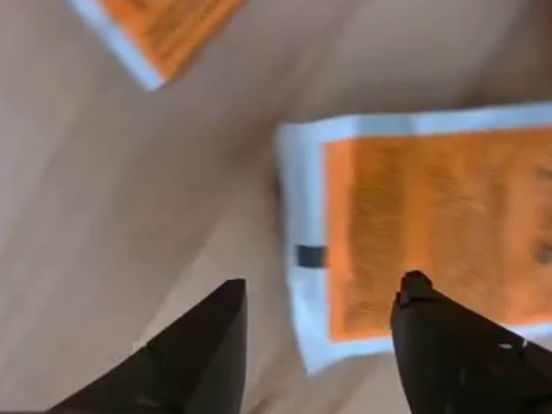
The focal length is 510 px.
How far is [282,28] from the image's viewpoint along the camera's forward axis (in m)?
0.119

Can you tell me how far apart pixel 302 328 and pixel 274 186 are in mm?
39

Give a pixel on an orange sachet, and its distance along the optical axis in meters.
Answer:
[471,225], 0.121 meters

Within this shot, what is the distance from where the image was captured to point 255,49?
0.120 m

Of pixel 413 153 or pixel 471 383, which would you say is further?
pixel 413 153

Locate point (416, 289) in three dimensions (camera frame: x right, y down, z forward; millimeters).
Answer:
(27, 16, 99)

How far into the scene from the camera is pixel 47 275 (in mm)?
136

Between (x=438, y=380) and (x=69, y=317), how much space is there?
0.101 m

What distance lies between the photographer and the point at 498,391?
0.064m

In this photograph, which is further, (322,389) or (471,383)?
(322,389)

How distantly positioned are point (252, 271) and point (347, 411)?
5.1cm

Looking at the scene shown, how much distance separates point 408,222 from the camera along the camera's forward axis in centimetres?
12.2

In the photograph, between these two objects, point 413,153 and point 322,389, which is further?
point 322,389

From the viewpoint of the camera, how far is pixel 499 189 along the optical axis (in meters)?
0.118

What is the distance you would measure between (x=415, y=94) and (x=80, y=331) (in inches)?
4.25

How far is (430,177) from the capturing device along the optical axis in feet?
0.389

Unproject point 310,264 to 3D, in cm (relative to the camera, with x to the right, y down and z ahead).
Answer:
(0.9, 1.5, 12.8)

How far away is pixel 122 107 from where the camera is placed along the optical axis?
0.124 m
